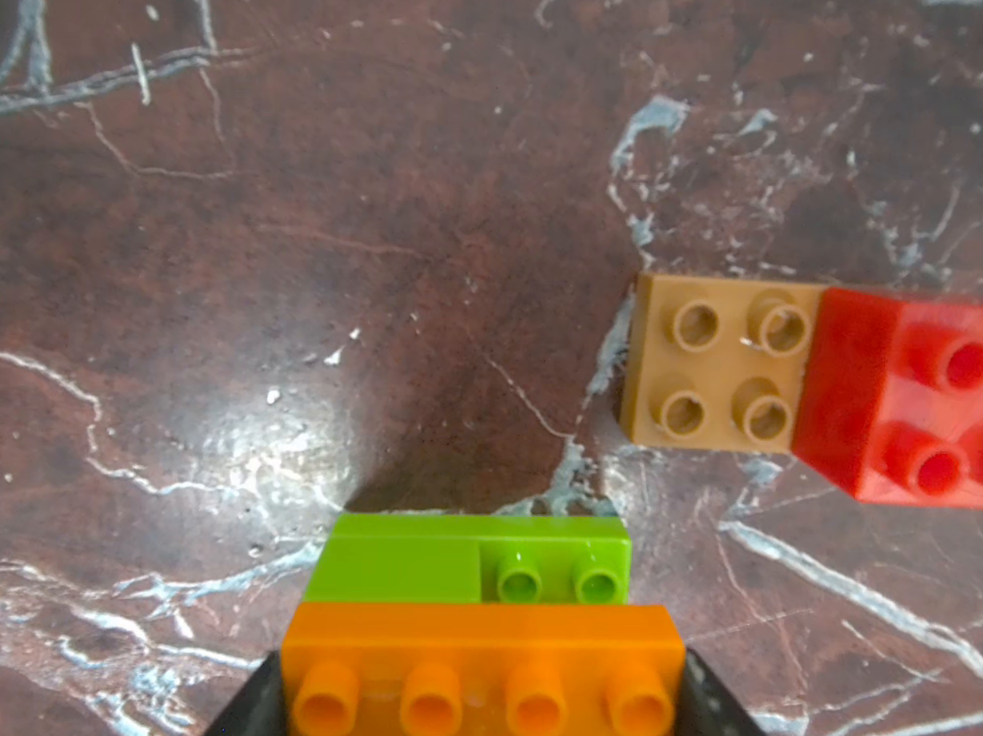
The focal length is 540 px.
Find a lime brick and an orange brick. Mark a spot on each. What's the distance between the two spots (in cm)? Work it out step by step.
Lime brick: at (397, 574), depth ~ 9.8 cm
Orange brick: at (477, 714), depth ~ 8.4 cm
Gap in the image plane ~ 2.2 cm
Depth gap = 9.8 - 8.4 = 1.4 cm
Total distance = sqrt(gap in the image plane**2 + depth gap**2) = sqrt(2.2**2 + 1.4**2) = 2.6 cm
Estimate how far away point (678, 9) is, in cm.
9.8
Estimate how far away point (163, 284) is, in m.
0.108
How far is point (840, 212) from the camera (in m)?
0.107
